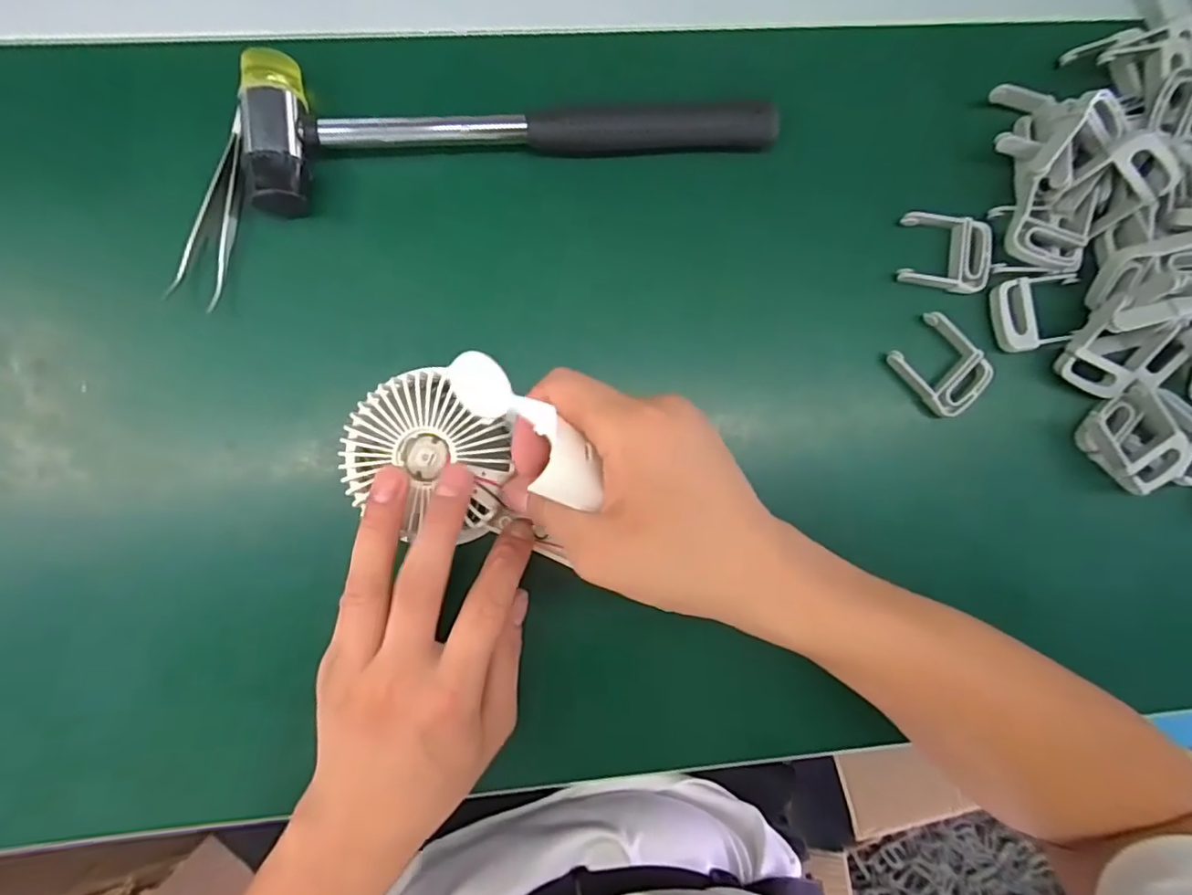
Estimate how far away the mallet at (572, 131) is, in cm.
29.9
